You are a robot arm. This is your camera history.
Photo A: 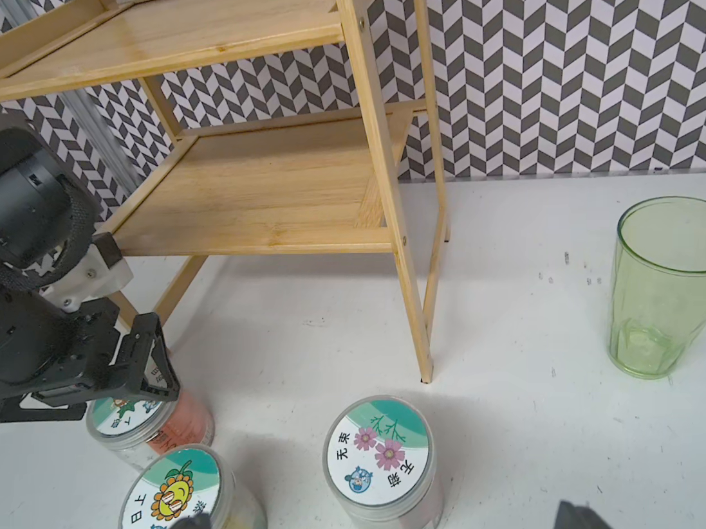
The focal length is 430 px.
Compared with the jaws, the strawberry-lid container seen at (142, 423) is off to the left.
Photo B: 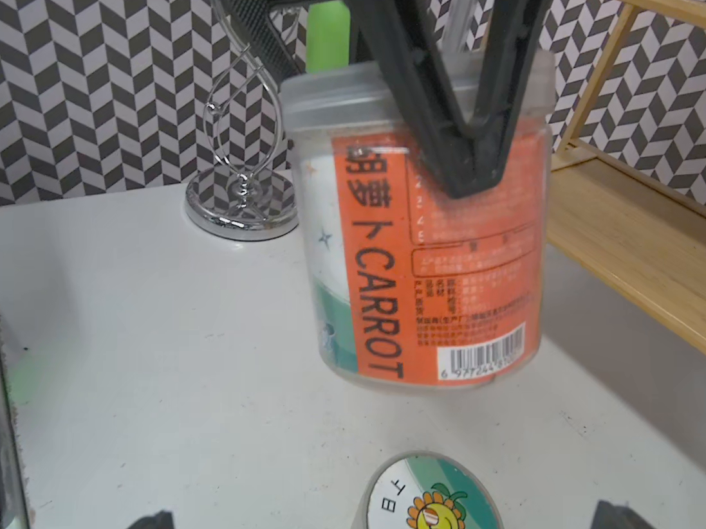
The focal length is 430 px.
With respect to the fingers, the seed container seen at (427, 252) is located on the right.
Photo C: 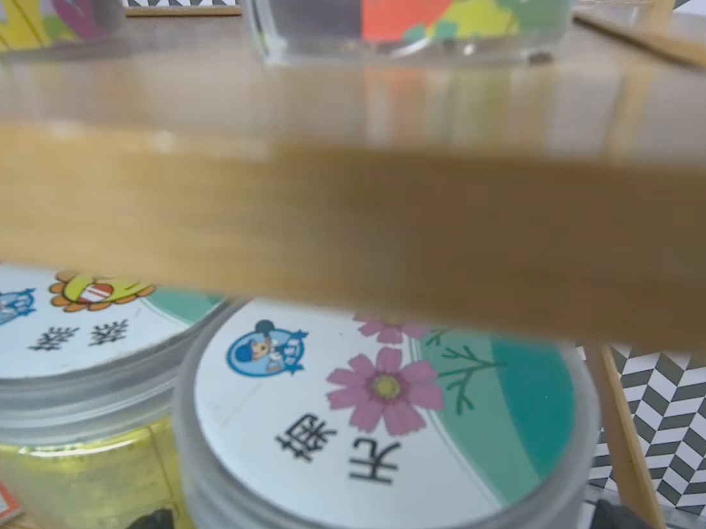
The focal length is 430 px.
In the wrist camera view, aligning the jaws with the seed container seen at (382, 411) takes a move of 4 millimeters to the right and 31 millimeters up.
